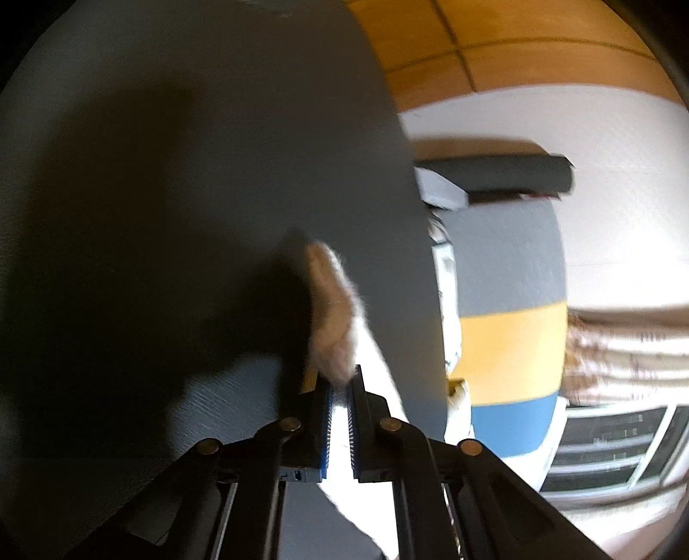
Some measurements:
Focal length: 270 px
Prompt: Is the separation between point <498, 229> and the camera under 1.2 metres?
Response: Yes.

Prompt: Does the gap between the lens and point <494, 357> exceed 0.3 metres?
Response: Yes.

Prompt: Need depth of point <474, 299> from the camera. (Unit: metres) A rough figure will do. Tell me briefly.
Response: Estimated at 0.82 metres.

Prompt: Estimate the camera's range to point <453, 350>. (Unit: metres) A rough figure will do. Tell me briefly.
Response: About 0.68 metres.

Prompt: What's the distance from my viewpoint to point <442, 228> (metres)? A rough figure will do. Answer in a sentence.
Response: It's about 0.74 metres away.

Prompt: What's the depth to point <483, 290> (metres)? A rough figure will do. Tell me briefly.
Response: Looks like 0.80 metres.

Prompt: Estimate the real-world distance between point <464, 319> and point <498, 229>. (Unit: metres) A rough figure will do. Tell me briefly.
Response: Approximately 0.33 metres.

